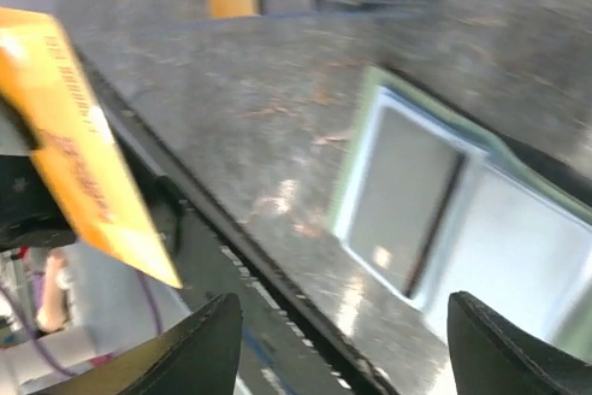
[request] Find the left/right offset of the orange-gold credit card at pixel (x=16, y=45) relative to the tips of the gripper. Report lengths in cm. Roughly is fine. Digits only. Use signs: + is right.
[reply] -8
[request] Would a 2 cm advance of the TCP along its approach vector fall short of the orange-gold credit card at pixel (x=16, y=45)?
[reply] Yes
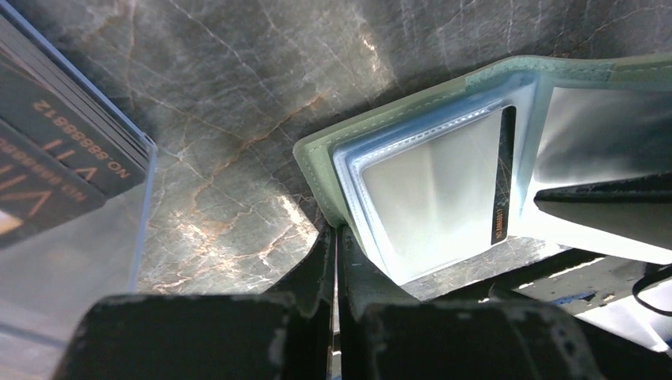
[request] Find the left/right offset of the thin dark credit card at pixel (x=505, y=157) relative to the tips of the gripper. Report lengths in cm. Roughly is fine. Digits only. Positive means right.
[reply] +7
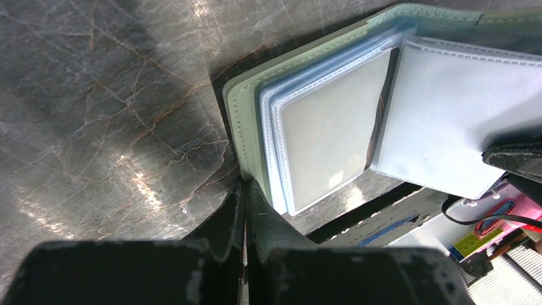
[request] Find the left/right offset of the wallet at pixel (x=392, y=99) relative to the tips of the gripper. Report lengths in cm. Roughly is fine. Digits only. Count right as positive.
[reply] +7
